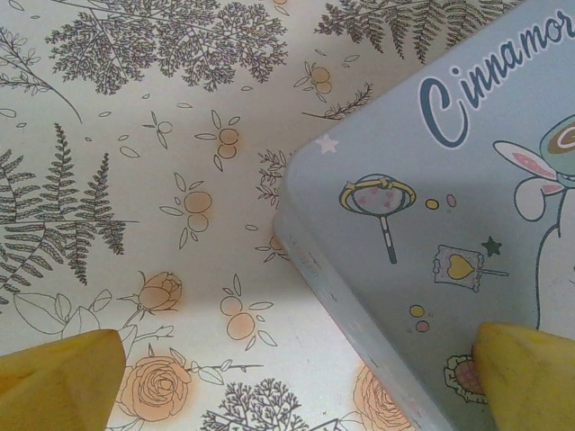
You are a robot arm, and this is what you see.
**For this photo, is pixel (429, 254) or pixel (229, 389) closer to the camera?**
pixel (429, 254)

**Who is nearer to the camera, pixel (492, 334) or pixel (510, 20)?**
pixel (492, 334)

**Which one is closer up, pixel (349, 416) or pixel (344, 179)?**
pixel (344, 179)

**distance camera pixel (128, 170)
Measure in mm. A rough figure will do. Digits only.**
168

